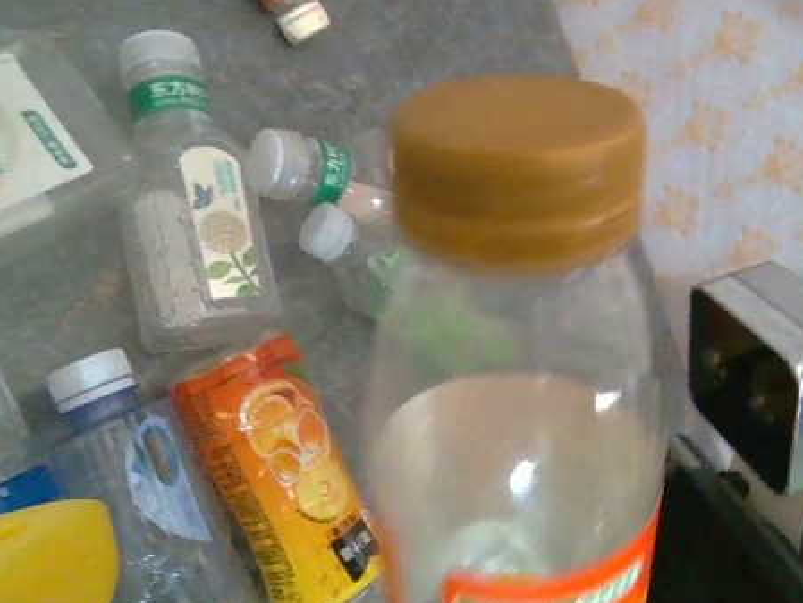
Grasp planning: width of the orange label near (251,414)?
2.2 inches
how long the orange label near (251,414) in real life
4.8 inches
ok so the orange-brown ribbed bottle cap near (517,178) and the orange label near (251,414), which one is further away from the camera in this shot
The orange label
